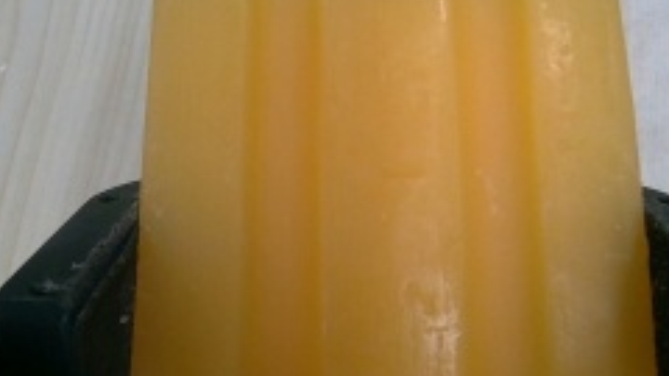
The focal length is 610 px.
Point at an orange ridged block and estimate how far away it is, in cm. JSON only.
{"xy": [391, 246], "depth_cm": 7.6}
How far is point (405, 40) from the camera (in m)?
0.080
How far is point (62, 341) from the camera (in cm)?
6.5
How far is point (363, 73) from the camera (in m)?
0.080
